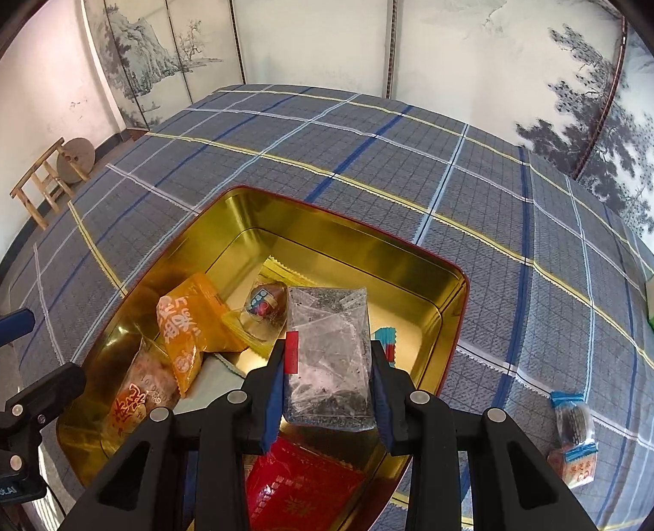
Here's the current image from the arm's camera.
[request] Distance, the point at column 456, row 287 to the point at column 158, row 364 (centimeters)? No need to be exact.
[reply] 19 cm
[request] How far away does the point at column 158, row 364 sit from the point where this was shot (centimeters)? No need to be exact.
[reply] 14 cm
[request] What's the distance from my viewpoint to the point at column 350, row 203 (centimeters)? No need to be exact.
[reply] 24 cm
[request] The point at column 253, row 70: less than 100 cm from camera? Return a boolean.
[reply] True
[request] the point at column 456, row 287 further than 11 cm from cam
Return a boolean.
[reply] True
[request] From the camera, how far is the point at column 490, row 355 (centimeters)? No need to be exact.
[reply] 15 cm
